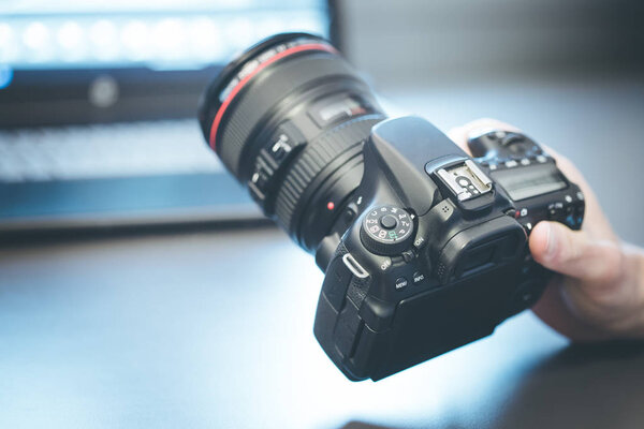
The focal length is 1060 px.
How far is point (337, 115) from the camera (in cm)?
57.0
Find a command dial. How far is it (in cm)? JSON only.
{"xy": [386, 231], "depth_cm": 47.3}
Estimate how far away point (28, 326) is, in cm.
60.0
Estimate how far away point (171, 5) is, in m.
0.799
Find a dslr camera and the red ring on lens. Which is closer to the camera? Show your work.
Dslr camera: pixel (383, 204), depth ≈ 49.1 cm
Red ring on lens: pixel (254, 73), depth ≈ 58.6 cm
Depths: 49.1 < 58.6
Closer to the camera: dslr camera
